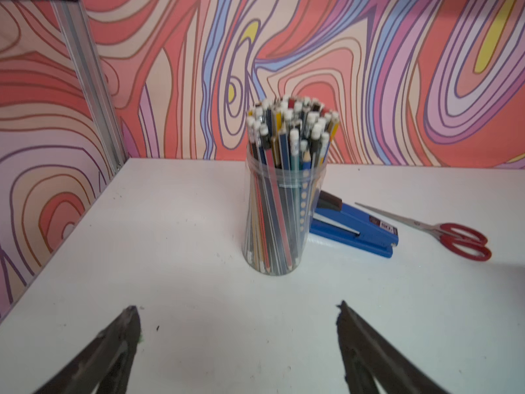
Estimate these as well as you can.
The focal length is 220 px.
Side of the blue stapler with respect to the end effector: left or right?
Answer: right
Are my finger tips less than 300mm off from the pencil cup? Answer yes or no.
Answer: yes
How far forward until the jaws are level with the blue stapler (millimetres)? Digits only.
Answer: 212
